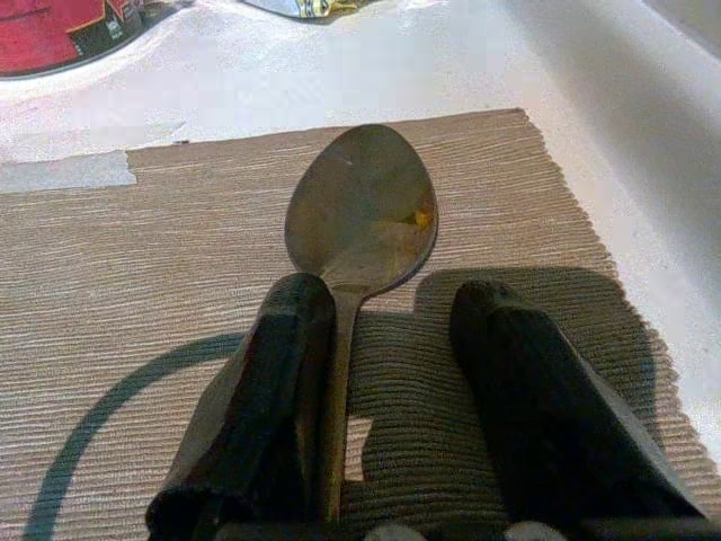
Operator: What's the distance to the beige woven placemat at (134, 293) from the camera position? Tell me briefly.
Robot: Maybe 125 millimetres.
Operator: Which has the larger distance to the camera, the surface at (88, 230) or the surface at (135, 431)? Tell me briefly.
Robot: The surface at (88, 230), it's more distant.
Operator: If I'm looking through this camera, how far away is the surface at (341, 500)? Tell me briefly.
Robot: Approximately 86 millimetres.
